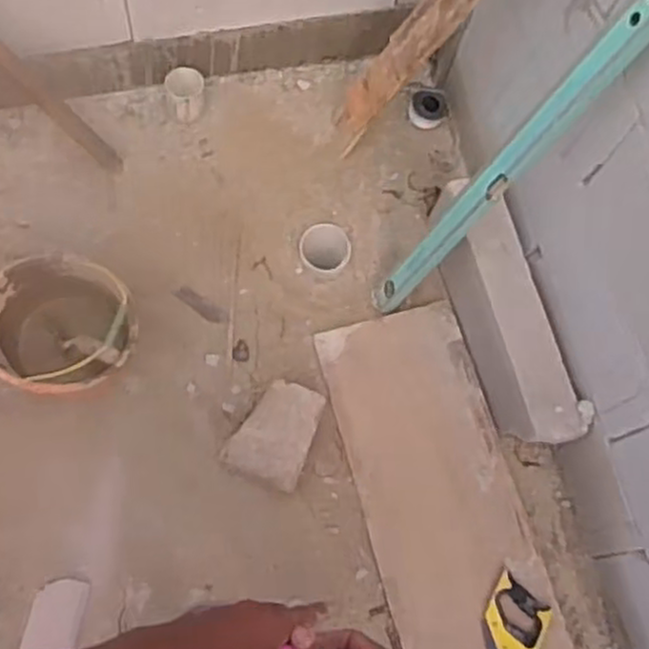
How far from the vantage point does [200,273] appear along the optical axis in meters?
1.780

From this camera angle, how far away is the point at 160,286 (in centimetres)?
175.7

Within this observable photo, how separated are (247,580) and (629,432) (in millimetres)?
789

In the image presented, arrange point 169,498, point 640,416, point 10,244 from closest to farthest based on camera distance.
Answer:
point 640,416 → point 169,498 → point 10,244

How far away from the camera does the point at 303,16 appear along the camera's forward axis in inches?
73.45

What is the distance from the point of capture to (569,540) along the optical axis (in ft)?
5.432

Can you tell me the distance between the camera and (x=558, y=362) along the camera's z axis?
1581 millimetres

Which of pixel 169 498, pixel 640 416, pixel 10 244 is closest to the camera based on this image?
pixel 640 416

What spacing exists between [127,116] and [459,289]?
92.6 cm

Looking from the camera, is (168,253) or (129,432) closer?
(129,432)

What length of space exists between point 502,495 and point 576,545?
0.609 feet

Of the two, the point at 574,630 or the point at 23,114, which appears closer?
the point at 574,630

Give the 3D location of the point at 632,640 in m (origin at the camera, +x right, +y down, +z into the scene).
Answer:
(0.600, 0.624, 1.559)

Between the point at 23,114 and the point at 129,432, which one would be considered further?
the point at 23,114

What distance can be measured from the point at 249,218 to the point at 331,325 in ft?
1.101

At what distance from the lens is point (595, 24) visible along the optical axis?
133.8cm

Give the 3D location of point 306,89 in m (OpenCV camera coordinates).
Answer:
(-0.052, -0.609, 2.006)

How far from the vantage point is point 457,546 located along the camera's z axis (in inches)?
62.73

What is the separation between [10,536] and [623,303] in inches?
50.79

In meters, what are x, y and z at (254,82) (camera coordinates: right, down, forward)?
(-0.185, -0.629, 2.000)

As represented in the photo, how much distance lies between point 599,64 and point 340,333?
78.4 cm

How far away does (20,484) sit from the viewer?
5.239ft

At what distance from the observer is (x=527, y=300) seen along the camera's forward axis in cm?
160.6
